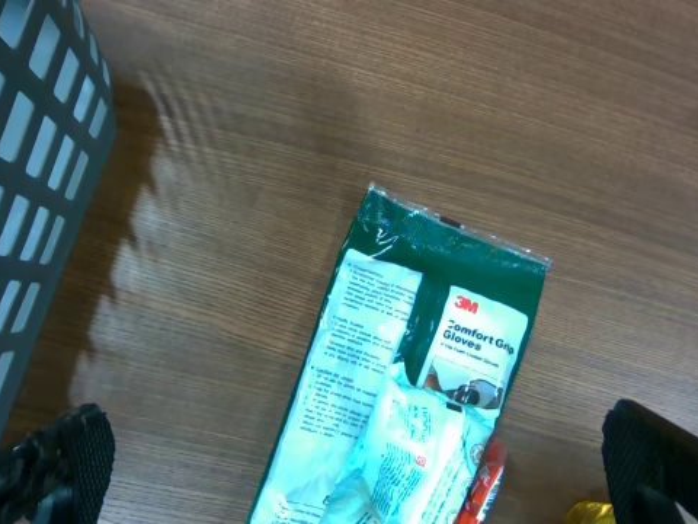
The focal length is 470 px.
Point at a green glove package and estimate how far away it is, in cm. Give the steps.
Location: (434, 293)
Endpoints: (309, 352), (497, 416)
Span in pixels = √((497 − 309)² + (416 − 352)²) = 199 px
Physical span ≈ 12.5 cm
Distance from the camera = focal length × physical span / span in pixels = 470 × 12.5 / 199 = 29.5 cm
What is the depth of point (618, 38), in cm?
36.5
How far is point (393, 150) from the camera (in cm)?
32.9
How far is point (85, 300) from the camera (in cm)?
29.0
